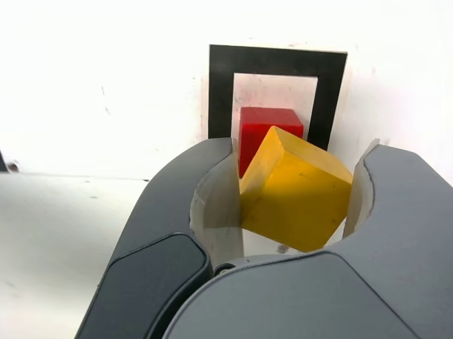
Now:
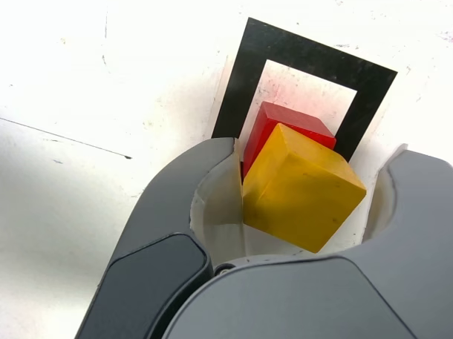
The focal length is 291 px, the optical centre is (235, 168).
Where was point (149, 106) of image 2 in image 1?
[152, 135]
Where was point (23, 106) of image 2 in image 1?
[57, 160]
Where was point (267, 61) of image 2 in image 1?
[235, 74]
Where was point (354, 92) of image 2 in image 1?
[316, 79]
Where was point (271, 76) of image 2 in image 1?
[242, 85]
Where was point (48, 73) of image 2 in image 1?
[69, 131]
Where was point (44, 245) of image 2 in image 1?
[100, 266]
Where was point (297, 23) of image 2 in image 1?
[250, 38]
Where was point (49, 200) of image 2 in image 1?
[95, 229]
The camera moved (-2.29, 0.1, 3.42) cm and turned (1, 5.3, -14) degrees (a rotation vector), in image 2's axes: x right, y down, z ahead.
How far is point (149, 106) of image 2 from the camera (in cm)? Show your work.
Match in image 1: (152, 135)
Lens distortion: small
With the camera's turn undone = (152, 135) rotated by (-1, -5.3, 14) degrees = (133, 116)
Disparity in x = 133 - 149 = -16 px
Pixels from centre = 133 - 235 = -102 px
Depth = (focal length * move right - pixels from centre * move ahead) / disparity = (291 * (-2.29) - (-102) * 3.42) / (-16) = (-666.39 - (-348.84)) / (-16) = -317.55 / (-16) = 19.8 cm
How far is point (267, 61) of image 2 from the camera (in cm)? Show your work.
Match in image 1: (235, 74)
Lens distortion: small
With the camera's turn undone = (235, 74) rotated by (-1, -5.3, 14) degrees = (230, 79)
Disparity in x = 230 - 267 = -37 px
Pixels from centre = 230 - 235 = -5 px
Depth = (focal length * move right - pixels from centre * move ahead) / disparity = (291 * (-2.29) - (-5) * 3.42) / (-37) = (-666.39 - (-17.1)) / (-37) = -649.29 / (-37) = 17.5 cm
